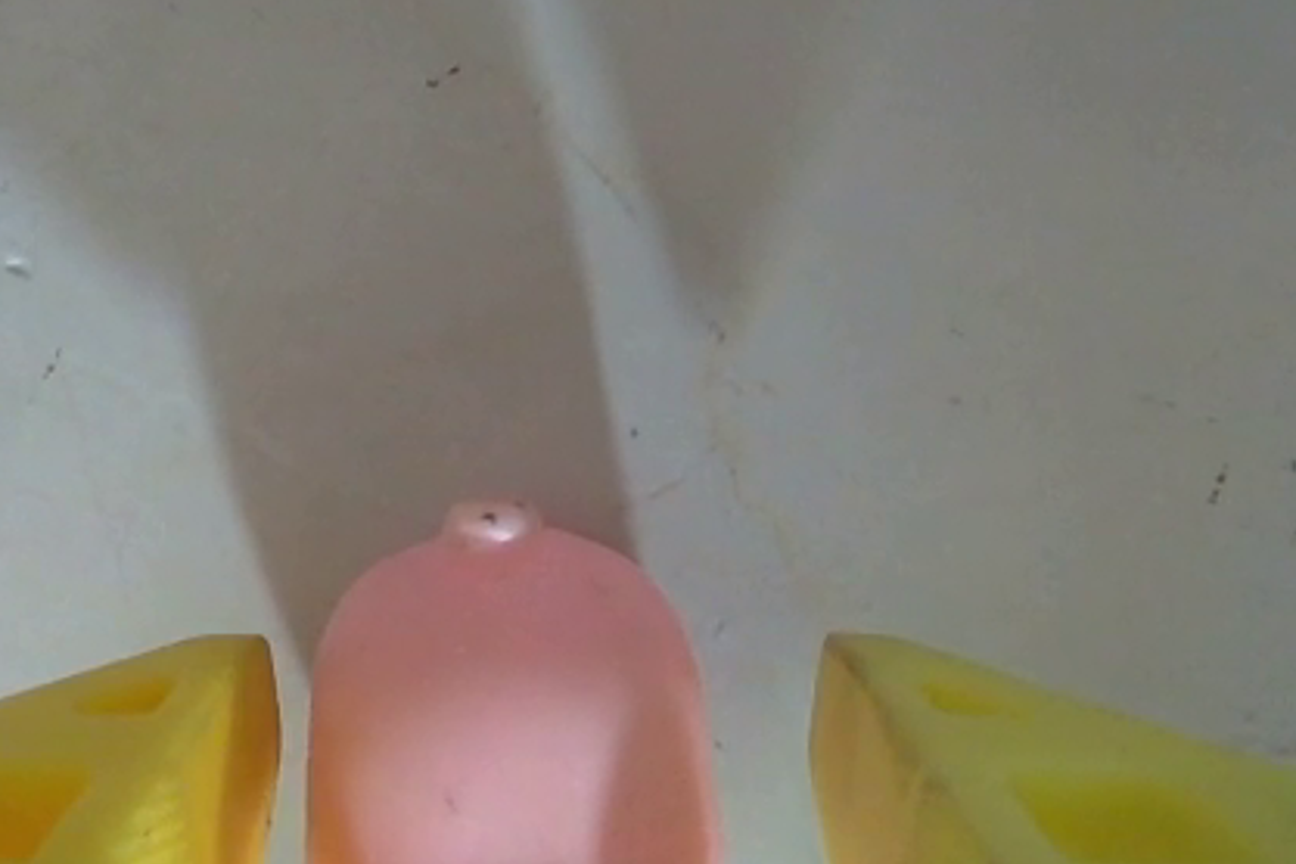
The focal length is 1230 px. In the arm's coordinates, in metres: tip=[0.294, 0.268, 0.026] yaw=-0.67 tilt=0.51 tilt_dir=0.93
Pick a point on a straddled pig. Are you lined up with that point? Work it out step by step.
Straddled pig: pixel (508, 790)
Where the gripper would land: (549, 697)
Offset right in the image ~ -0.002 m
Offset up in the image ~ -0.002 m
Image right, in the arm's axes = (cos(yaw), sin(yaw)) = (cos(-0.67), sin(-0.67)) = (0.784, -0.621)
Image up, in the arm's axes = (-sin(yaw), cos(yaw)) = (0.621, 0.784)
Move = offset right * image right + offset up * image up = -0.002 * (0.784, -0.621) + (-0.002) * (0.621, 0.784) = (-0.003, 0.000) m
Goal = tip + move = (0.294, 0.268) + (-0.003, 0.000) = (0.291, 0.268) m
Length of the move = sqrt((-0.003)**2 + 0.000**2) = 0.003 m
Lined up (within 0.02 m)? 0.003 < 0.02, so yes
